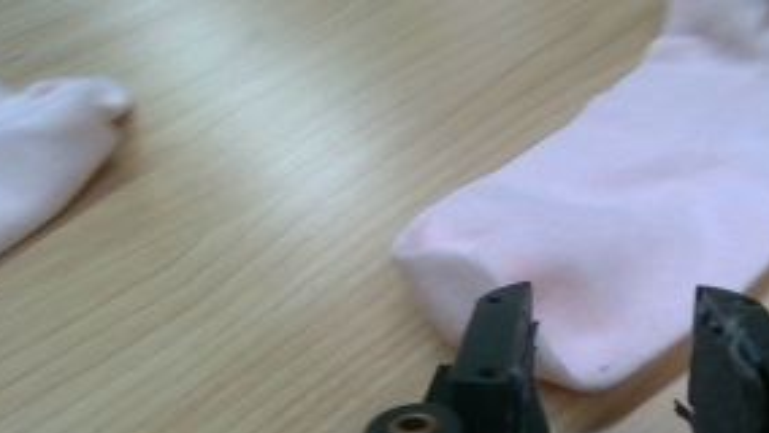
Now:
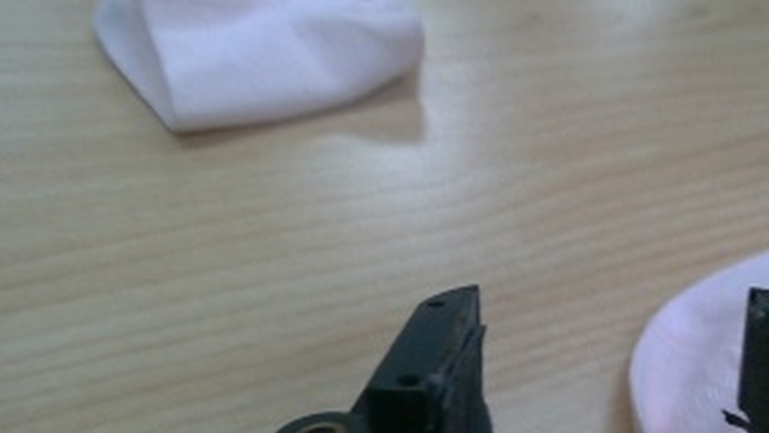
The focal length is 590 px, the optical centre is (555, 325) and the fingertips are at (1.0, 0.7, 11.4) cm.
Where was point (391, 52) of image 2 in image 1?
[76, 145]
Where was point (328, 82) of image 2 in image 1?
[16, 206]
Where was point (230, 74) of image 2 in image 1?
out of view
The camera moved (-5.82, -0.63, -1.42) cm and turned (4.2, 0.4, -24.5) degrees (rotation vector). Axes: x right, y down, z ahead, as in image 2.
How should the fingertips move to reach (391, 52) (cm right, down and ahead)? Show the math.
Match in image 1: (76, 145)
Lens distortion: small
With the camera's turn undone = (76, 145) rotated by (-4.2, -0.4, 24.5) degrees = (190, 12)
Parallax in x = 190 − 391 = -201 px
Pixels from centre = 190 − 555 = -365 px
Depth = (focal length × move right − pixels from centre × move ahead) ÷ parallax = (590 × (-5.82) − (-365) × (-1.42)) ÷ (-201) = (-3433.8 − 518.3) ÷ (-201) = -3952.1 ÷ (-201) = 19.7 cm
Right of the camera = (x − centre x) × depth ÷ focal length = (391 − 555) × 19.7 ÷ 590 = -5.5 cm
Down from the camera = (y − centre y) × depth ÷ focal length = (52 − 325) × 19.7 ÷ 590 = -9.1 cm
Offset = (right, down, depth) − fingertips = (-5.5, -9.1, 19.7) − (1.0, 0.7, 11.4) = (-6.5, -9.8, 8.3) cm
Between the fingers? no
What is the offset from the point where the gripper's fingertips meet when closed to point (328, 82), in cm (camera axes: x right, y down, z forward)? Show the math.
Match in image 1: (16, 206)
Lens distortion: small
With the camera's turn undone = (16, 206) rotated by (-4.2, -0.4, 24.5) degrees = (110, 40)
Parallax in x = 110 − 328 = -218 px
Pixels from centre = 110 − 555 = -445 px
Depth = (focal length × move right − pixels from centre × move ahead) ÷ parallax = (590 × (-5.82) − (-445) × (-1.42)) ÷ (-218) = (-3433.8 − 631.9) ÷ (-218) = -4065.7 ÷ (-218) = 18.6 cm
Right of the camera = (x − centre x) × depth ÷ focal length = (328 − 555) × 18.6 ÷ 590 = -7.2 cm
Down from the camera = (y − centre y) × depth ÷ focal length = (82 − 325) × 18.6 ÷ 590 = -7.7 cm
Offset = (right, down, depth) − fingertips = (-7.2, -7.7, 18.6) − (1.0, 0.7, 11.4) = (-8.2, -8.4, 7.2) cm
Between the fingers? no
